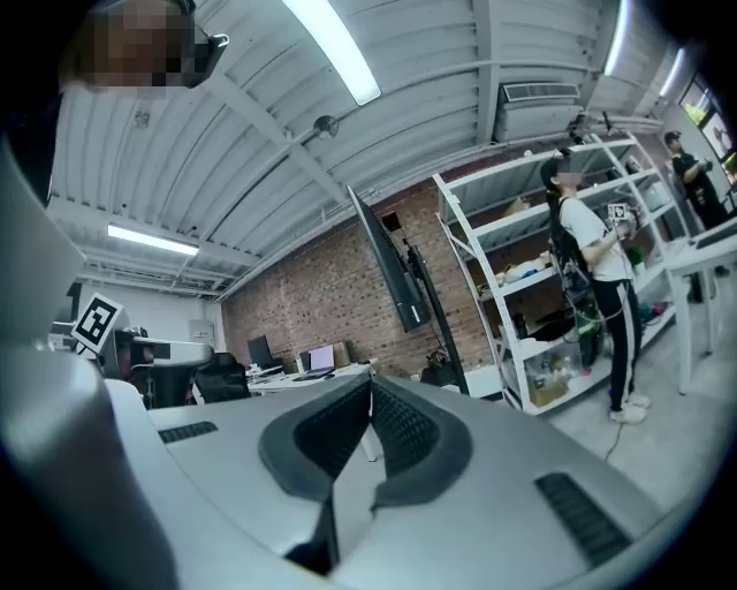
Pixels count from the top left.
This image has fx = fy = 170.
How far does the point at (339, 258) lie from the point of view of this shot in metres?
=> 2.20 m
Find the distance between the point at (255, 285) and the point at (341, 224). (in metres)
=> 2.01 m
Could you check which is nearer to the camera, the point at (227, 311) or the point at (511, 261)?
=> the point at (511, 261)
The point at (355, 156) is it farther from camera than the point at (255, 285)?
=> no
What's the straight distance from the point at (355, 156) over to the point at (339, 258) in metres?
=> 1.26 m
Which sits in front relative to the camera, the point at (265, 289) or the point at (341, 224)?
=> the point at (341, 224)
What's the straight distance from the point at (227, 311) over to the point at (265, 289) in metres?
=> 1.60 m
